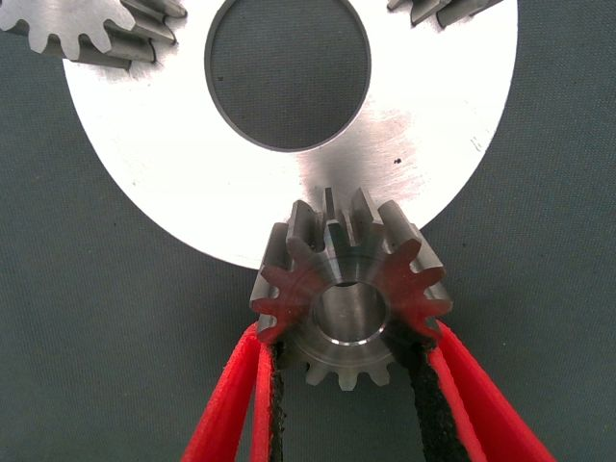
- i need the depth for the planetary gear at (351, 290)
Give it in millimetres. A rough figure will do.
- 84 mm.
- i need the depth for the spot at pixel (389, 346)
Give it in millimetres. A rough figure will do.
- 81 mm.
- i need the depth for the spot at pixel (218, 277)
Give it in millimetres. A rough figure will do.
- 144 mm.
- i need the depth for the spot at pixel (48, 189)
Give it in millimetres. A rough figure will do.
- 133 mm.
